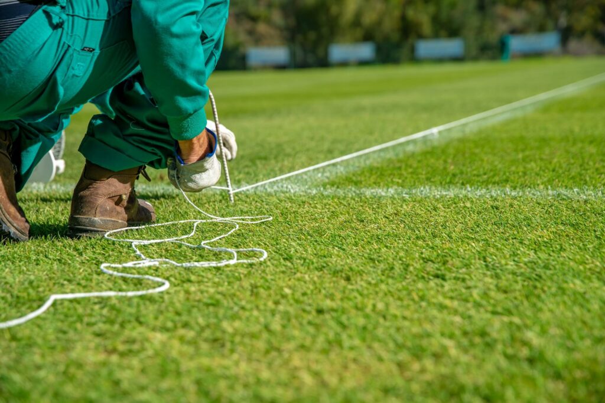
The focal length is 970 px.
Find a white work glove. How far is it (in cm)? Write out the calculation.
Position in the image: (195, 172)
Edges: (168, 177), (220, 167)
Span in the image = √((220 - 168)² + (177 - 167)²) = 53 px
Actual span ≈ 11.8 cm
Distance = focal length · actual span / span in the image = 970 · 11.8 / 53 = 216.0 cm
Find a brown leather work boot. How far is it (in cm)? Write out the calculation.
Position in the image: (107, 202)
Edges: (70, 215), (148, 179)
Span in the image = √((148 - 70)² + (215 - 179)²) = 86 px
Actual span ≈ 18.8 cm
Distance = focal length · actual span / span in the image = 970 · 18.8 / 86 = 212.0 cm
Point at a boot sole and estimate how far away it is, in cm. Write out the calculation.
Position in the image: (96, 226)
Edges: (69, 228), (150, 223)
Span in the image = √((150 - 69)² + (228 - 223)²) = 81 px
Actual span ≈ 17.4 cm
Distance = focal length · actual span / span in the image = 970 · 17.4 / 81 = 208.4 cm
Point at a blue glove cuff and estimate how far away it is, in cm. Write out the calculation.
Position in the image: (207, 155)
Edges: (175, 156), (218, 141)
Span in the image = √((218 - 175)² + (156 - 141)²) = 46 px
Actual span ≈ 10.0 cm
Distance = focal length · actual span / span in the image = 970 · 10.0 / 46 = 210.9 cm
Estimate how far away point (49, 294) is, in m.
1.710
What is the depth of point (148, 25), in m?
1.872
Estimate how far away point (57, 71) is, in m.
1.889
